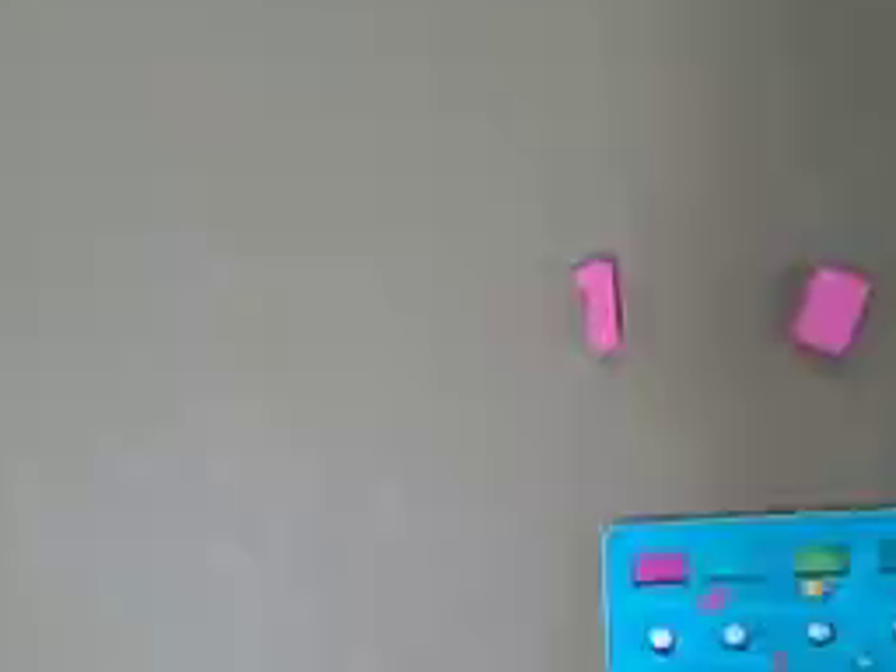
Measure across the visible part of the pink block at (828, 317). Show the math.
Real span ≈ 3.7 cm
Edges: (817, 352), (845, 269)
Span in the image = √((845 - 817)² + (352 - 269)²) = 88 px
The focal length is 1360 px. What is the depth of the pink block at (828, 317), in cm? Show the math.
Distance = focal length × real span / span in the image = 1360 × 3.7 / 88 = 57.2 cm
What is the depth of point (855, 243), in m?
0.592
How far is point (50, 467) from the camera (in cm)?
61.3
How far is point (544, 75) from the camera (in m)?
0.585
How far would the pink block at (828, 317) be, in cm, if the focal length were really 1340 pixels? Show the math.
Distance = focal length × real span / span in the image = 1340 × 3.7 / 88 = 56.3 cm
